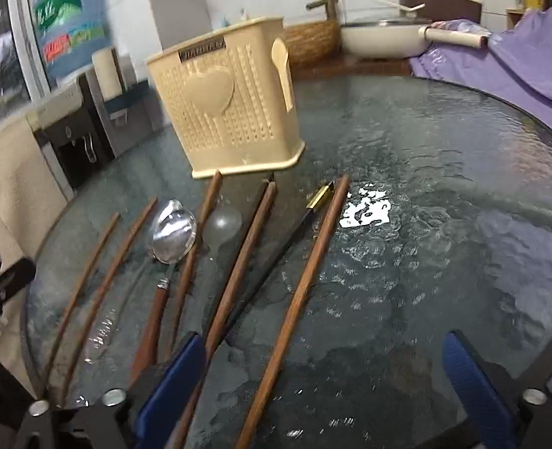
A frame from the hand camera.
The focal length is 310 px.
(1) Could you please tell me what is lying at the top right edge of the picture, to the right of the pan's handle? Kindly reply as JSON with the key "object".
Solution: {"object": "purple cloth"}
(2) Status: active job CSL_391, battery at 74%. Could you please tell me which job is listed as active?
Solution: The active job is CSL_391.
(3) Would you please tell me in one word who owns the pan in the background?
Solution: Unknown
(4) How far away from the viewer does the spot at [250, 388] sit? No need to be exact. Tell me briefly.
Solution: Roughly 6 inches.
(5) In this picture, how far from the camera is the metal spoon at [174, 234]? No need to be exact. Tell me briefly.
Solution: Around 9 inches.
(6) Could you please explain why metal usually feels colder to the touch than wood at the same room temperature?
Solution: Metal conducts heat away from your skin faster than wood does, so it feels colder.
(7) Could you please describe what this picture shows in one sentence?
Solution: A gripper's view of a glass-topped table with several chopsticks and spoons laid out in front of a cream utensil holder, with a pan, a basket and a purple cloth in the background.
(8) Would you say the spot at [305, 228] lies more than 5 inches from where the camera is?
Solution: Yes
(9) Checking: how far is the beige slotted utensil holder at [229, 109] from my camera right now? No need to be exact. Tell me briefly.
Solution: Depth: 12 inches.
